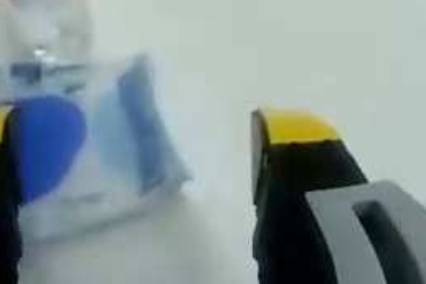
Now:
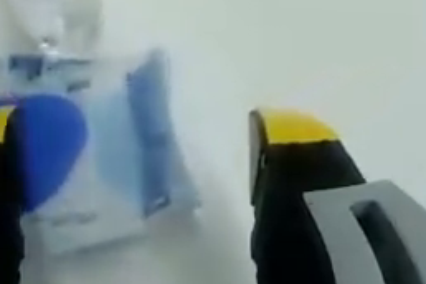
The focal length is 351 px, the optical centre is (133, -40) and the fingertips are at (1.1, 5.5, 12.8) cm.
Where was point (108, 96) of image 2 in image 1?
[102, 96]
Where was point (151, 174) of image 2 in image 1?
[145, 160]
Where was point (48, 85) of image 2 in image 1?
[47, 88]
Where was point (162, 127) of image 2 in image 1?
[153, 120]
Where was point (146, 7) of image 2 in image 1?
[130, 18]
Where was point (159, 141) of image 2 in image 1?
[151, 132]
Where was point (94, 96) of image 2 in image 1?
[90, 96]
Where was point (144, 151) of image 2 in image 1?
[138, 141]
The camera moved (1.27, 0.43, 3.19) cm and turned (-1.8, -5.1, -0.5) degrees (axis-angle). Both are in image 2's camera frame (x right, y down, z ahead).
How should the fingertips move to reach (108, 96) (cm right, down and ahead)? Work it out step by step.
Match in image 1: (102, 96)
Lens distortion: small
With the camera's turn undone = (102, 96) rotated by (1.8, 5.1, 0.5) degrees = (132, 83)
Disparity in x = 132 - 108 = 24 px
Pixels from centre = 132 - 133 = -1 px
Depth = (focal length * move right - pixels from centre * move ahead) / disparity = (351 * 1.27 - (-1) * 3.19) / 24 = (445.77 - (-3.19)) / 24 = 448.96 / 24 = 18.7 cm
Right of the camera ≈ -1.4 cm
Down from the camera ≈ 7.7 cm
From the fingertips = (right, down, depth) - fingertips = (-1.4, 7.7, 18.7) - (1.1, 5.5, 12.8) = (-2.5, 2.2, 5.9) cm
Between the fingers? no
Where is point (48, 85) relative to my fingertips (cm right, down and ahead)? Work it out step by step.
Match in image 1: (47, 88)
Lens distortion: noticeable, but triangulation still works here
With the camera's turn undone = (47, 88) rotated by (1.8, 5.1, 0.5) degrees = (79, 73)
Disparity in x = 79 - 48 = 31 px
Pixels from centre = 79 - 133 = -54 px
Depth = (focal length * move right - pixels from centre * move ahead) / disparity = (351 * 1.27 - (-54) * 3.19) / 31 = (445.77 - (-172.26)) / 31 = 618.03 / 31 = 19.9 cm
Right of the camera ≈ -5.1 cm
Down from the camera ≈ 7.6 cm
From the fingertips = (right, down, depth) - fingertips = (-5.1, 7.6, 19.9) - (1.1, 5.5, 12.8) = (-6.2, 2.1, 7.1) cm
Between the fingers? no
